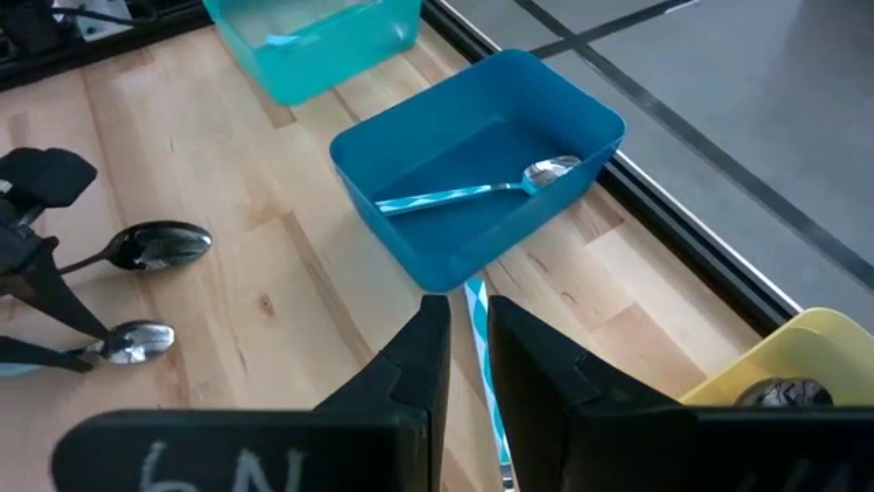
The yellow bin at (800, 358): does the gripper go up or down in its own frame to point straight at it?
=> down
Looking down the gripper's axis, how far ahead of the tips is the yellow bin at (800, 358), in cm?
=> 11.2
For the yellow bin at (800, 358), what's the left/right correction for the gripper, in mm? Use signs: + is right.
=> +195
